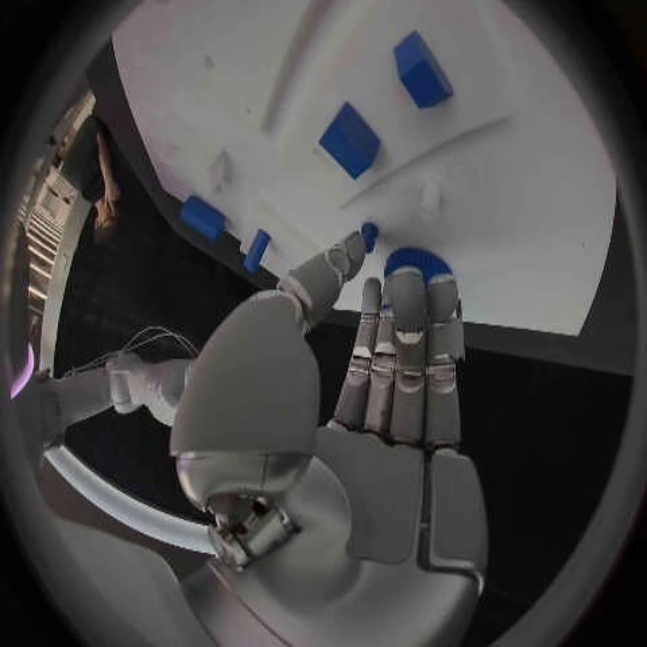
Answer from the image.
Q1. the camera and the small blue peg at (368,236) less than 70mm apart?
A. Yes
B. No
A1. B. No

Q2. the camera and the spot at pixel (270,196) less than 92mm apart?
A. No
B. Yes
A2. A. No

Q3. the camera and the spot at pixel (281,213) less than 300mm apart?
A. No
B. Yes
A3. B. Yes

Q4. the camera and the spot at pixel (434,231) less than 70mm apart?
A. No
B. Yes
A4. A. No

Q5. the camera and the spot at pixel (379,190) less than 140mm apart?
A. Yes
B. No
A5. A. Yes

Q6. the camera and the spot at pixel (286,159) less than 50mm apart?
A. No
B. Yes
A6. A. No

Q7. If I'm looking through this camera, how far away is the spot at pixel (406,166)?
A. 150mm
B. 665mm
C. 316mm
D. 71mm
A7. D. 71mm

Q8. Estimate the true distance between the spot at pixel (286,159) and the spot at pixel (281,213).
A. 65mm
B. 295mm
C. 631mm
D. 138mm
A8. A. 65mm

